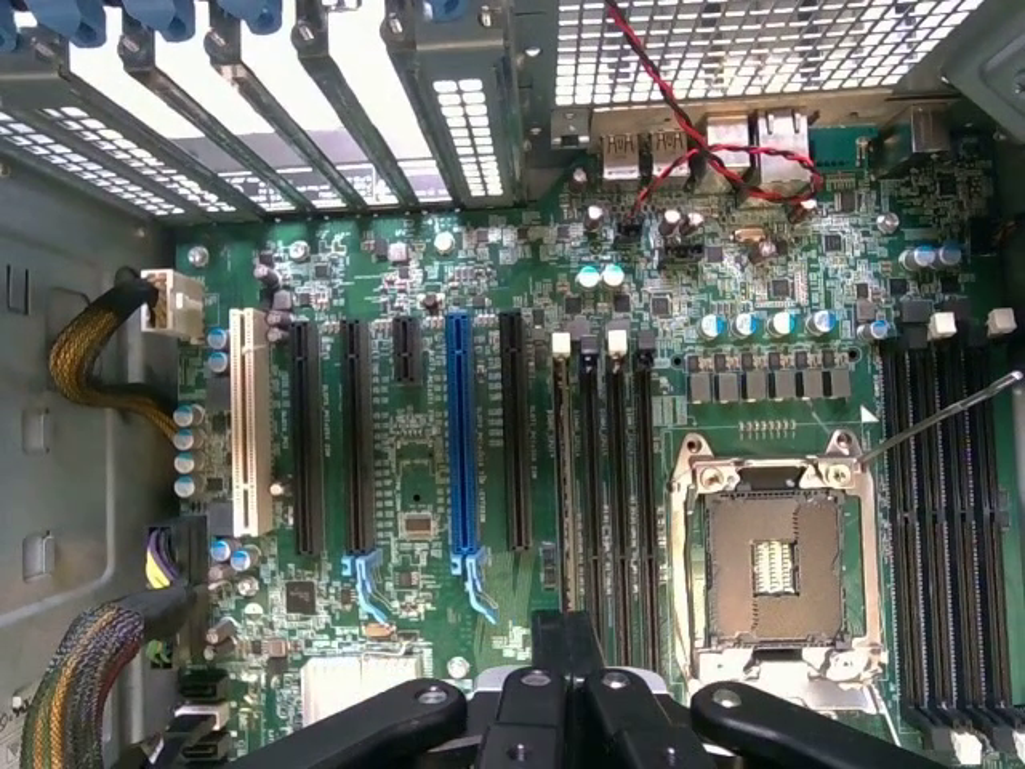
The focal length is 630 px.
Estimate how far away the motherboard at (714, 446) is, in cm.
24.1
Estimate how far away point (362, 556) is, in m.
0.238
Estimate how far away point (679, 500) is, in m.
0.240
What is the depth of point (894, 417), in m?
0.232
